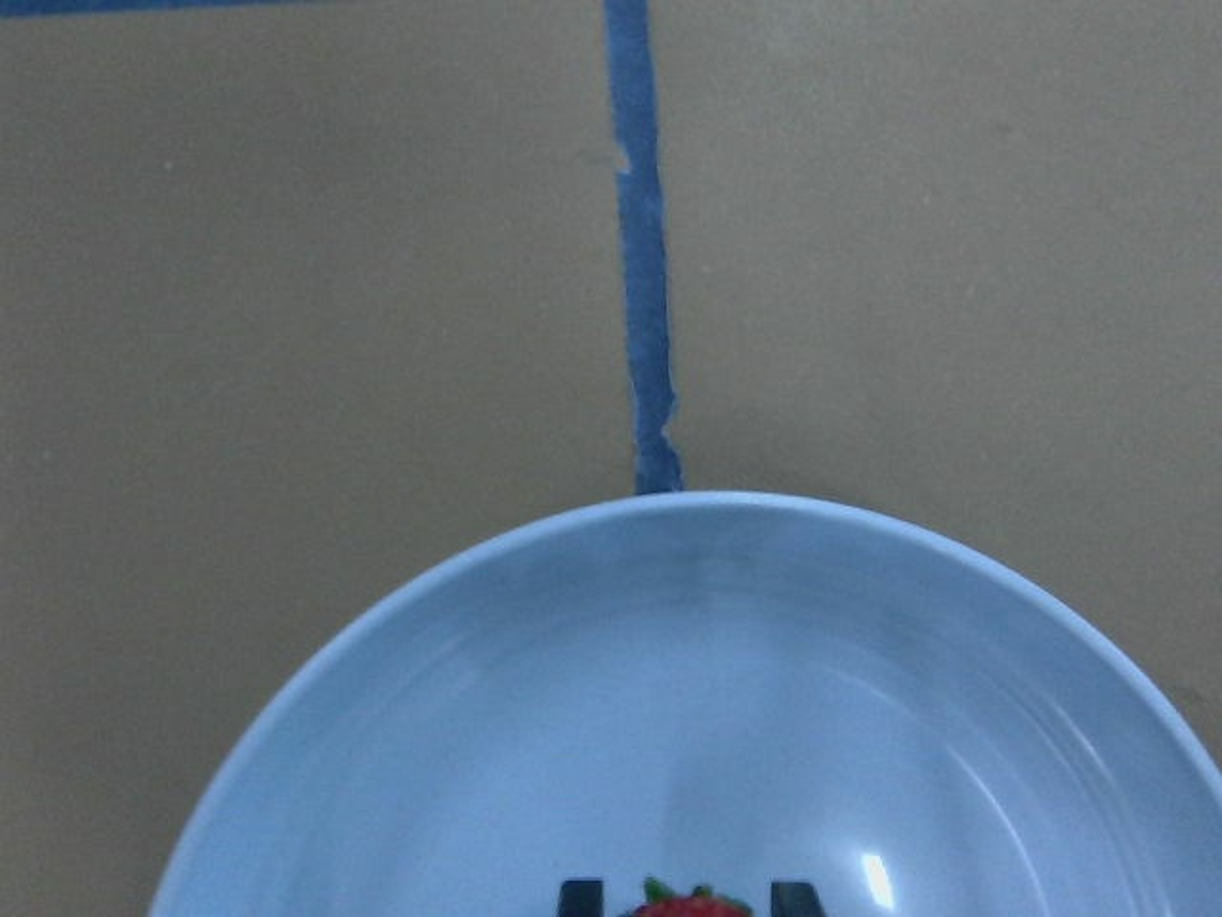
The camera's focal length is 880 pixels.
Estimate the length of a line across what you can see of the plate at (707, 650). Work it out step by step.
Actual size ≈ 16.1 cm
Opposite edges: (270, 704), (1169, 704)
Apparent size = 1169 - 270 = 899 px
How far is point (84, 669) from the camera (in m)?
0.177
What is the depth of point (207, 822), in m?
0.149
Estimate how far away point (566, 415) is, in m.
0.184
